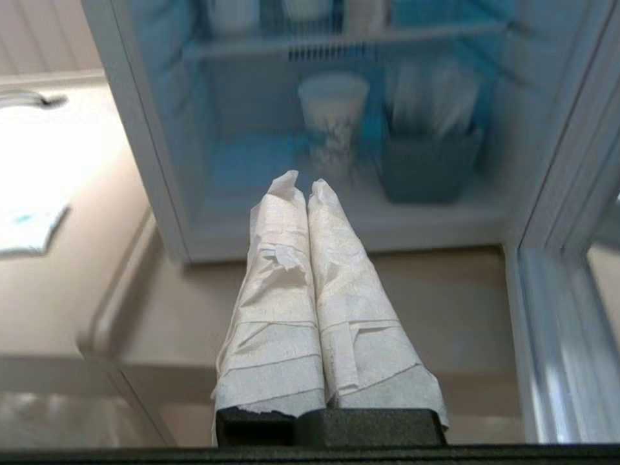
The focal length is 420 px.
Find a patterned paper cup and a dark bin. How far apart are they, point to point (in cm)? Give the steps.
Patterned paper cup: at (331, 115), depth ≈ 43.7 cm
Dark bin: at (427, 165), depth ≈ 39.3 cm
Gap across the image ≈ 10.3 cm
Depth gap = 43.7 − 39.3 = 4.4 cm
Straight-line distance = √(gap across the image² + depth gap²) = √(10.3² + 4.4²) = 11.2 cm
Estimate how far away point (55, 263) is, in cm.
50.3
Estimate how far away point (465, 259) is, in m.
0.441
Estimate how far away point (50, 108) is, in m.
0.877
